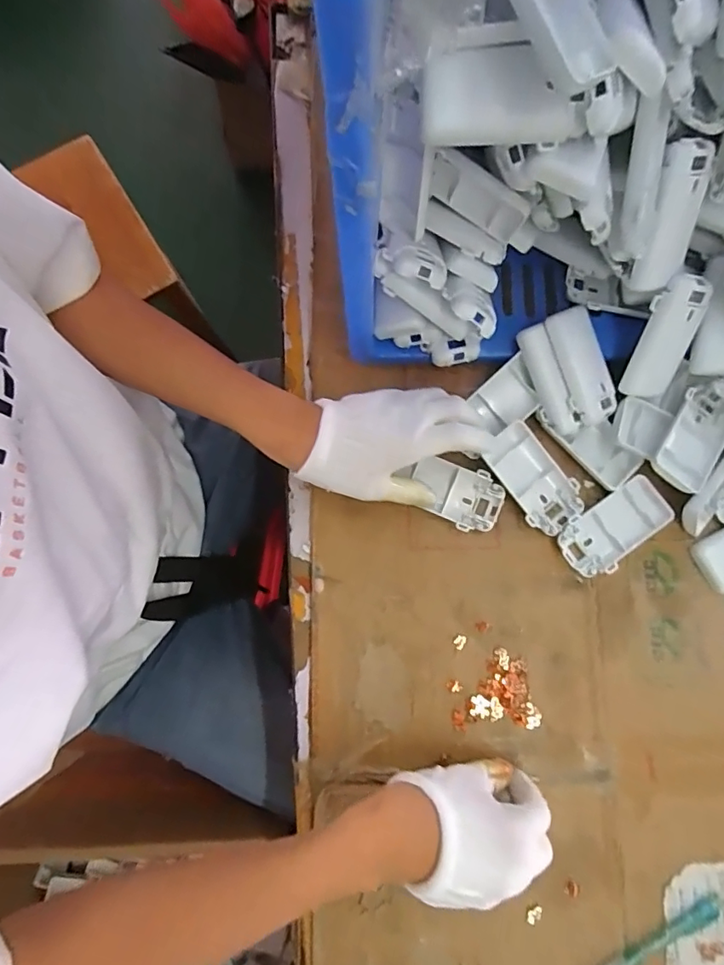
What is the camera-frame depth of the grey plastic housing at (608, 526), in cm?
43.3
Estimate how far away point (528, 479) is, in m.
0.420
